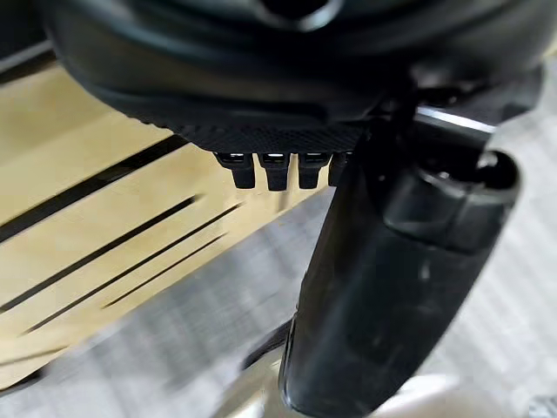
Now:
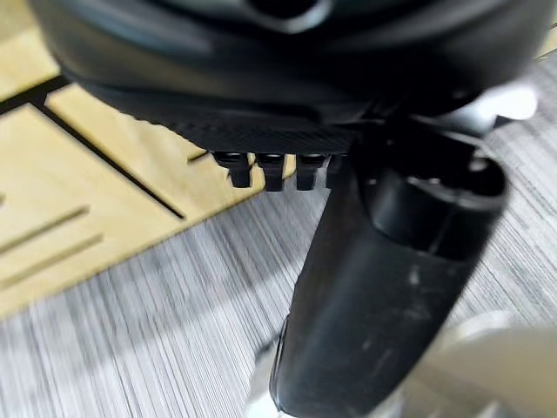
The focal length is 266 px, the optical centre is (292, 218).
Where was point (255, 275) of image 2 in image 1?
hidden
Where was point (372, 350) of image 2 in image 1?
on the gripper
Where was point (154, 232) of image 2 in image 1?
[243, 236]
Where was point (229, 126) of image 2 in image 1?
on the gripper
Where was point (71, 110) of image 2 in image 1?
hidden
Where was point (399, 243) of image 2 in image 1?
on the gripper
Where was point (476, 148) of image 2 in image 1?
on the gripper
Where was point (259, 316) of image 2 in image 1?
hidden
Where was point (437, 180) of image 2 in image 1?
on the gripper
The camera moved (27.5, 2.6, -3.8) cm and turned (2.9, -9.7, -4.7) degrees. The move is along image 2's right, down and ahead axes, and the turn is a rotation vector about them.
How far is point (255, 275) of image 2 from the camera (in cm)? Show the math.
In image 1: hidden, so can't triangulate
Estimated depth: about 61.9 cm
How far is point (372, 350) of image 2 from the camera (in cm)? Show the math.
In image 1: it moves with the camera, so can't triangulate
Estimated depth: about 6.7 cm
